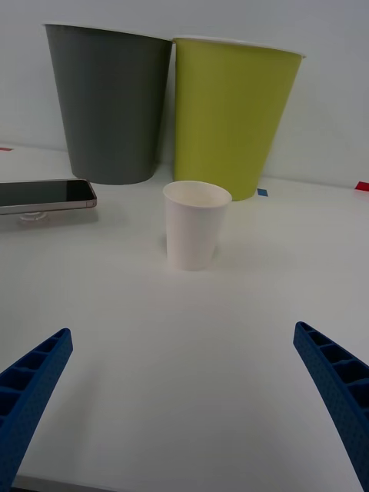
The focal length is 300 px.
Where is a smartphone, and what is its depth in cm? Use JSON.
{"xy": [42, 194], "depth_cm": 37.8}
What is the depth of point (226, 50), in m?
0.39
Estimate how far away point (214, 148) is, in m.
0.47
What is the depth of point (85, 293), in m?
0.29
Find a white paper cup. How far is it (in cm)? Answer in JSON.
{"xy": [196, 224], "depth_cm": 29.5}
